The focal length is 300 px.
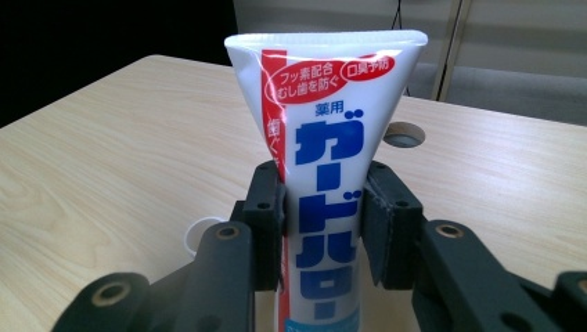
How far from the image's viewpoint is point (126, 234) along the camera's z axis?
0.281m

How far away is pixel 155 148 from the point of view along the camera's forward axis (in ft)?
1.243

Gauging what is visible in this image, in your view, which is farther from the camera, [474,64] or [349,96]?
[474,64]

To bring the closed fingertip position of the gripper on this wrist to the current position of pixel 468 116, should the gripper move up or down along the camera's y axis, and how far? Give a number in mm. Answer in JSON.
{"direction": "up", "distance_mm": 64}

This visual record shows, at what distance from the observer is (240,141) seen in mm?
368

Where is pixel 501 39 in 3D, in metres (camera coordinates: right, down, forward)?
(0.785, -0.475, 1.122)

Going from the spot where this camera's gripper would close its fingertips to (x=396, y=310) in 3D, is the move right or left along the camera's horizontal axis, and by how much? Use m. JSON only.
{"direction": "right", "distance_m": 0.062}

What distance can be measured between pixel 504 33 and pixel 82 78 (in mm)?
1451

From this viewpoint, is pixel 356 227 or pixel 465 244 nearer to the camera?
pixel 465 244

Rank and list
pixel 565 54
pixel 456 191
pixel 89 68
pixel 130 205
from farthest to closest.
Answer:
pixel 565 54 → pixel 89 68 → pixel 130 205 → pixel 456 191

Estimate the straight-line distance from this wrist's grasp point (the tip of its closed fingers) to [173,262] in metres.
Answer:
0.193

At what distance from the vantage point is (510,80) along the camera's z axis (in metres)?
1.201

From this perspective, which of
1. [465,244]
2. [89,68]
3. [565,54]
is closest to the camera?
[465,244]

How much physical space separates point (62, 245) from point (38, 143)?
9.01 inches

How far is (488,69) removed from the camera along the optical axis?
121.1 centimetres

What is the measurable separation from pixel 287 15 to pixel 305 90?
5.064 feet

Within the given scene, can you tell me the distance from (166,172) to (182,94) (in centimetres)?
18.6

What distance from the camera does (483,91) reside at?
1274 mm

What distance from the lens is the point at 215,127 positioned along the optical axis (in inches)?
15.61

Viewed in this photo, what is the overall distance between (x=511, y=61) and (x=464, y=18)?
251 mm

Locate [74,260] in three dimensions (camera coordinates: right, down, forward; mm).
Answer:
(-194, 85, 265)

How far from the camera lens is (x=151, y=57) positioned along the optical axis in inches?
24.33

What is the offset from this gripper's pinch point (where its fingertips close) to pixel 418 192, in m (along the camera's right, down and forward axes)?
(0.107, 0.019, 0.165)

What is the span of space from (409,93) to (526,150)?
1232mm

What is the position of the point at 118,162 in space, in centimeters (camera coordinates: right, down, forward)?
(-21.3, -0.4, 36.5)

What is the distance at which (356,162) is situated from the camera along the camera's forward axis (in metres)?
0.086

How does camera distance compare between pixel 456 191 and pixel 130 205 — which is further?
pixel 130 205
